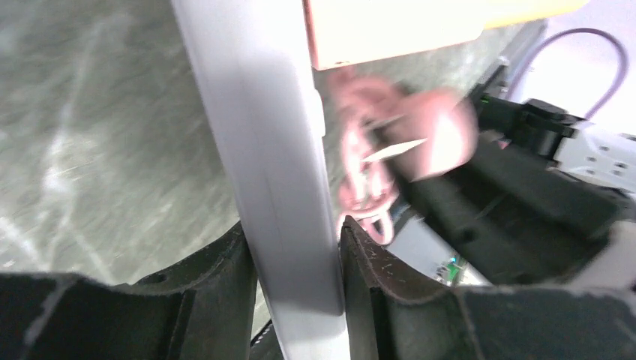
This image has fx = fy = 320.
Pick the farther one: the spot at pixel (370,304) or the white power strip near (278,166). white power strip near (278,166)
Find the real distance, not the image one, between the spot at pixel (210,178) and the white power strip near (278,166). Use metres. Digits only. 0.150
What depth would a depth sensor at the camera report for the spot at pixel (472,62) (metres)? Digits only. 0.475
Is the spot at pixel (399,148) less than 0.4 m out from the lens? Yes.
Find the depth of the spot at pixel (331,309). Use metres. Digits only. 0.116
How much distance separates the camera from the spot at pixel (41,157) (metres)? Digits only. 0.154
